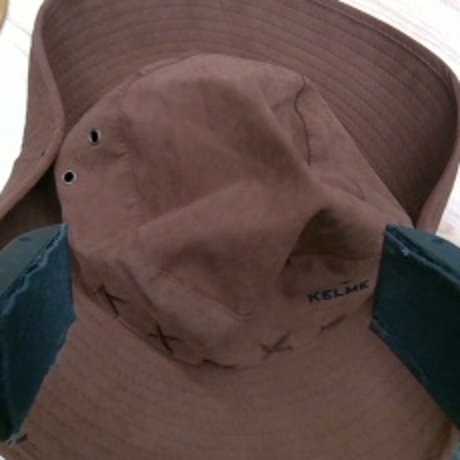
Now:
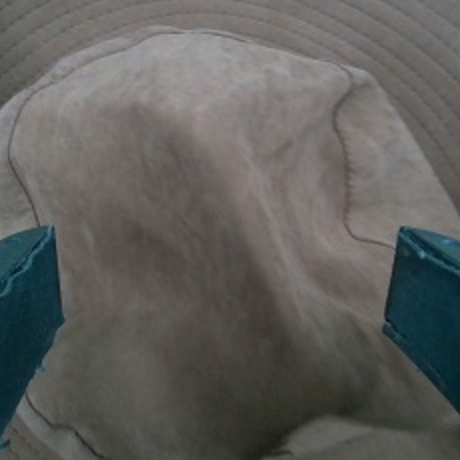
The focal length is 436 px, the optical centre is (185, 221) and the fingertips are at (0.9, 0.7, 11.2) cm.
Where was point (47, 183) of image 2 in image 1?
[143, 130]
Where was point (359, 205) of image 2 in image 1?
[315, 157]
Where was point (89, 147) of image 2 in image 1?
[173, 104]
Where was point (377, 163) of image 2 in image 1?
[323, 132]
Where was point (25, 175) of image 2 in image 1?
[129, 126]
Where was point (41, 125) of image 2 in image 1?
[140, 96]
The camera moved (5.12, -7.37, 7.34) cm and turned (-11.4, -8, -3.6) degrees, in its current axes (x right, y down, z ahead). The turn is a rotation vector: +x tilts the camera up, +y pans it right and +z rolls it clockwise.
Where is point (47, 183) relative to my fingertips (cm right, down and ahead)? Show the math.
Match in image 1: (143, 130)
Lens distortion: small
With the camera's turn undone = (143, 130) rotated by (11.4, 8, 3.6) degrees = (212, 34)
Disparity in x = 212 - 47 = 165 px
Pixels from centre = 212 - 185 = 27 px
Depth = (focal length * move right - pixels from centre * move ahead) / disparity = (436 * 5.12 - 27 * 7.34) / 165 = (2232.32 - 198.18) / 165 = 2034.14 / 165 = 12.3 cm
Right of the camera = (x - centre x) * depth / focal length = (47 - 185) * 12.3 / 436 = -3.9 cm
Down from the camera = (y - centre y) * depth / focal length = (183 - 221) * 12.3 / 436 = -1.1 cm
From the fingertips = (right, down, depth) - fingertips = (-3.9, -1.1, 12.3) - (0.9, 0.7, 11.2) = (-4.8, -1.8, 1.1) cm
Between the fingers? no
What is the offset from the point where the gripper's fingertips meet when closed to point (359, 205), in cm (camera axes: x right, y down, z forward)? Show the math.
Match in image 1: (315, 157)
Lens distortion: small
With the camera's turn undone = (315, 157) rotated by (11.4, 8, 3.6) degrees = (401, 69)
Disparity in y = 69 - 205 = -136 px
Pixels from centre = 69 - 221 = -152 px
Depth = (focal length * move down - pixels from centre * move ahead) / disparity = (436 * (-7.37) - (-152) * 7.34) / (-136) = (-3213.32 - (-1115.68)) / (-136) = -2097.64 / (-136) = 15.4 cm
Right of the camera = (x - centre x) * depth / focal length = (359 - 185) * 15.4 / 436 = 6.1 cm
Down from the camera = (y - centre y) * depth / focal length = (205 - 221) * 15.4 / 436 = -0.6 cm
From the fingertips = (right, down, depth) - fingertips = (6.1, -0.6, 15.4) - (0.9, 0.7, 11.2) = (5.2, -1.3, 4.2) cm
Between the fingers? no
